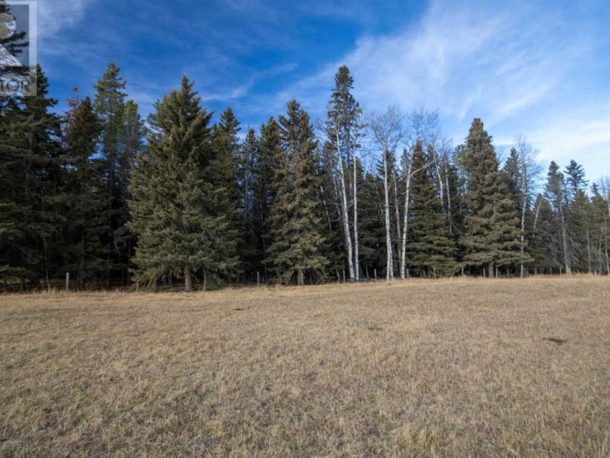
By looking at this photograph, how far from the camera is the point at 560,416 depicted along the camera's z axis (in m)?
3.49

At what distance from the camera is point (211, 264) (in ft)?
62.0

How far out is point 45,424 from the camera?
10.7 ft

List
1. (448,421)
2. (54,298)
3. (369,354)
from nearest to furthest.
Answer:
(448,421)
(369,354)
(54,298)

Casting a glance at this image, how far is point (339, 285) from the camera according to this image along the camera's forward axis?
2051cm

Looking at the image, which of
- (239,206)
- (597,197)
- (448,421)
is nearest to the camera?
(448,421)

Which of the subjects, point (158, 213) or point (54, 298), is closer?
point (54, 298)

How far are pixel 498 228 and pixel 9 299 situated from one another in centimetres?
3402

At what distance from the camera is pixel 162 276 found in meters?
19.7

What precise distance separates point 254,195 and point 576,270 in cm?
3917

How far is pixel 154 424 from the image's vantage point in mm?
3320

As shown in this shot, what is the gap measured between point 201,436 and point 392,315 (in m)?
7.38

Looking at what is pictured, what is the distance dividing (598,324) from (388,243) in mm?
16503

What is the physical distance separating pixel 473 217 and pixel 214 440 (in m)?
31.9

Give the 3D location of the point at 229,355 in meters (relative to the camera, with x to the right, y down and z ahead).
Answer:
(-1.35, 2.27, 5.67)

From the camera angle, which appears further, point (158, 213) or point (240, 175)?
point (240, 175)

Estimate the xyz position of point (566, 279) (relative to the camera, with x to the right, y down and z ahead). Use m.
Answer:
(17.44, 3.39, 21.52)

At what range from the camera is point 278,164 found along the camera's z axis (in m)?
28.2

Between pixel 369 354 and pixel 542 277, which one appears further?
pixel 542 277

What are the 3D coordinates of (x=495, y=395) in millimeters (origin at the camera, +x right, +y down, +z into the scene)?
(2419, 2110, 4076)

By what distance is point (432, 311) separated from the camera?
9.97m

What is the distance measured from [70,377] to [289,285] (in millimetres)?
18297

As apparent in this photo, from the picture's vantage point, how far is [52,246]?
2182 cm
